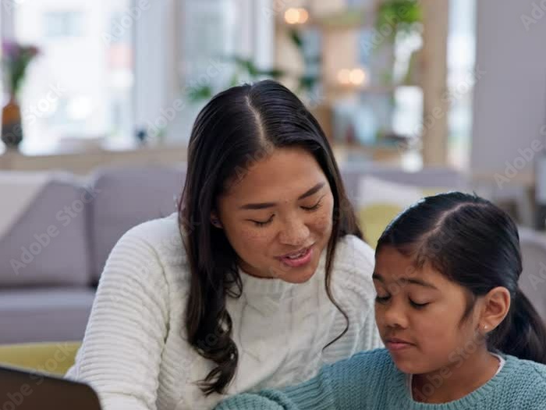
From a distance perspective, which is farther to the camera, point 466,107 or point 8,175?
point 466,107

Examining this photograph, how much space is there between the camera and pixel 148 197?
3.45m

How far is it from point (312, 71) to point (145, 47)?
1.81 meters

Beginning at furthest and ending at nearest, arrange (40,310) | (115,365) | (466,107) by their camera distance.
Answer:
(466,107), (40,310), (115,365)

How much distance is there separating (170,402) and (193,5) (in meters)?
5.98

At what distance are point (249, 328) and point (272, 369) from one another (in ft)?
0.24

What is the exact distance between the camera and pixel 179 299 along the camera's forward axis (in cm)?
138

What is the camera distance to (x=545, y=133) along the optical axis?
5.29 m

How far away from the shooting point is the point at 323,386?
133 centimetres

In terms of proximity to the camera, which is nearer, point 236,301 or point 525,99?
point 236,301

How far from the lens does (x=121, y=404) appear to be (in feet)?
4.06

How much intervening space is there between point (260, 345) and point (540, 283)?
7.22ft

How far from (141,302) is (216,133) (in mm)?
261

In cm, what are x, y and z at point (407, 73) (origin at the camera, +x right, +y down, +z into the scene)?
(76, -75, 543)

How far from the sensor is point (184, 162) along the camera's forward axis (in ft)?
18.8

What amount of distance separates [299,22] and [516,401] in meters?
4.76

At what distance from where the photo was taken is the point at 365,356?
4.50 ft

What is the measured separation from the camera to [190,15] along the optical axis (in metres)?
7.11

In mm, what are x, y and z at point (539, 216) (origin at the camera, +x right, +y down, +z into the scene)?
(1269, 56, 4615)

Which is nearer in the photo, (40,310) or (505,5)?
(40,310)

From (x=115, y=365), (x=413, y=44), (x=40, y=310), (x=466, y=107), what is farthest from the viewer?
(x=466, y=107)

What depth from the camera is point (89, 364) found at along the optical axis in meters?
1.27

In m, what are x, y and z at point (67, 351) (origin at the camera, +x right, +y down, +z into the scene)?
(-0.35, 0.25, 1.59)
